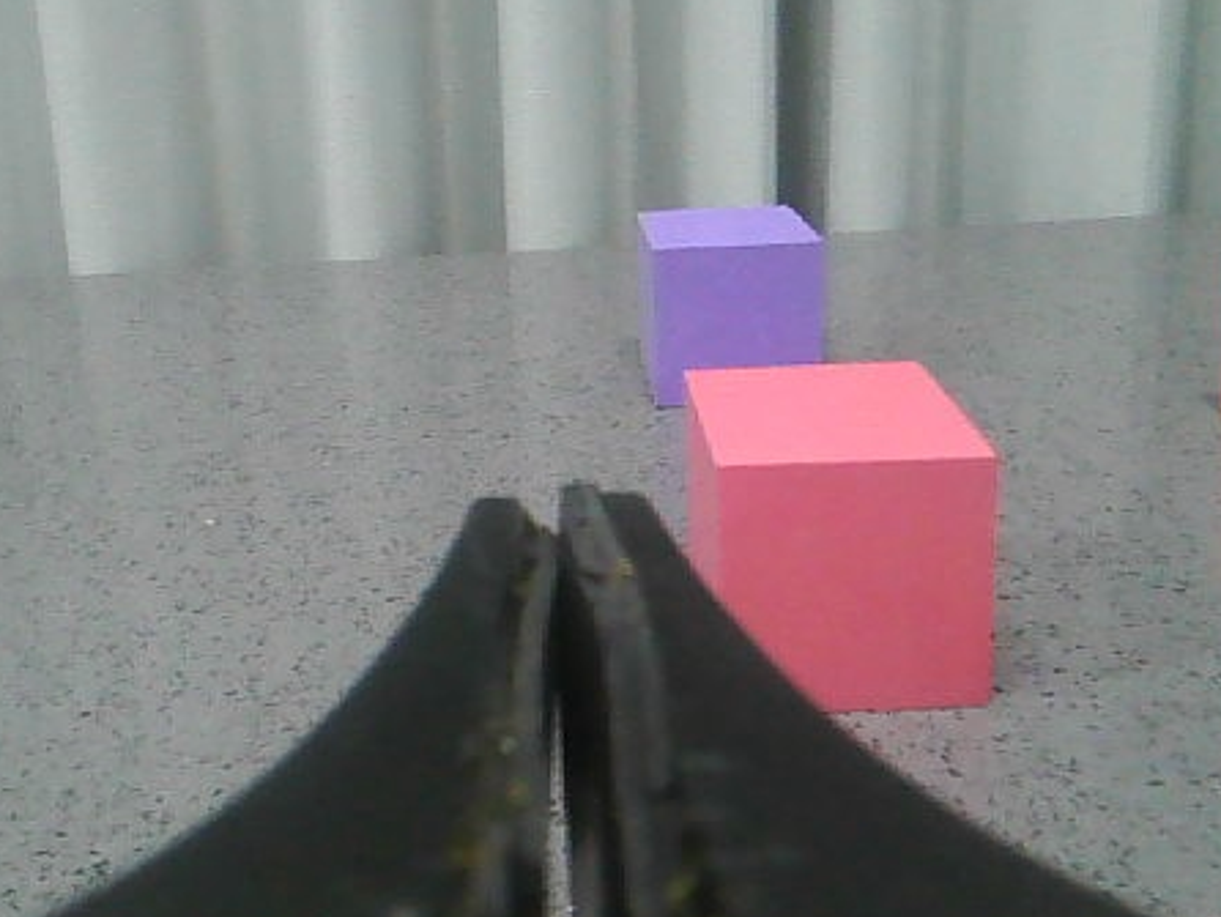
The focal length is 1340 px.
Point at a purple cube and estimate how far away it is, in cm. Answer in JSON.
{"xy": [729, 272], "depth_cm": 47.4}
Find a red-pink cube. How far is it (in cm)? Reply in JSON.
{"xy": [844, 483], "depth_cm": 28.6}
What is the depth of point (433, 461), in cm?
45.1
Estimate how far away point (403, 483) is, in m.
0.43
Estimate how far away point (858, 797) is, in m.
0.07
